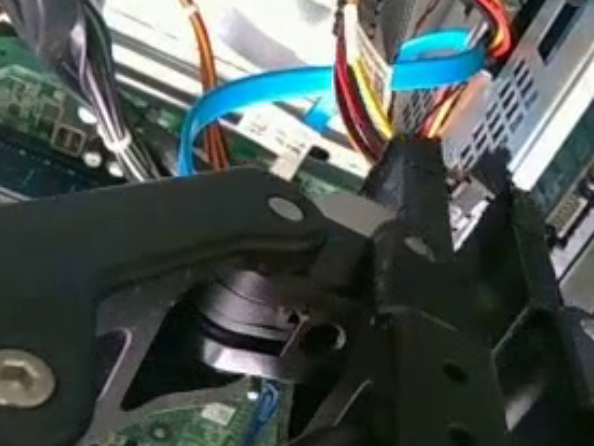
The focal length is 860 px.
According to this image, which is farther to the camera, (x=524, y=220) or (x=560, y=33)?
(x=560, y=33)

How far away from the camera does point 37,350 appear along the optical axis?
75 millimetres

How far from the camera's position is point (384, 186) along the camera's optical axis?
0.14m

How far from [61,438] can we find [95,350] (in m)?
0.01

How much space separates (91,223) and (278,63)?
0.24m

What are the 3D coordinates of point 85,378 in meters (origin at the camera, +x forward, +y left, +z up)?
(0.074, 0.018, -0.013)

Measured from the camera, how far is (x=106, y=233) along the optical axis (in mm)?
93

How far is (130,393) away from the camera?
101mm

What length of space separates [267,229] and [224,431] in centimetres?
31.3

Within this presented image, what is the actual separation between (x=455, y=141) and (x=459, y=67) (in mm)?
25

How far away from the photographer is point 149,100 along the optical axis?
32.7 cm

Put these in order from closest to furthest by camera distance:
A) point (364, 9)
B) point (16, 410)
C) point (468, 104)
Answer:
1. point (16, 410)
2. point (364, 9)
3. point (468, 104)

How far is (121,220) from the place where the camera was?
3.79 inches

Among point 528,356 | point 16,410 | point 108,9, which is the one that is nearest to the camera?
point 16,410

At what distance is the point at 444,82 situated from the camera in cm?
21.6

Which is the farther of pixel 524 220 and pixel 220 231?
pixel 524 220

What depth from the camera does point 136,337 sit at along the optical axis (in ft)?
0.31

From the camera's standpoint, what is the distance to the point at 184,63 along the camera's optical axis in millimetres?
321

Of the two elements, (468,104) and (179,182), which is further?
(468,104)

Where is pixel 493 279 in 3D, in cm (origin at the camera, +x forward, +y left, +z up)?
(13.6, -3.2, -0.9)

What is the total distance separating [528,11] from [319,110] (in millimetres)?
77

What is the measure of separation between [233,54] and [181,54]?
1.9 cm

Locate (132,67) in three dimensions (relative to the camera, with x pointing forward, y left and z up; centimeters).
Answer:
(32.3, 5.9, 5.6)
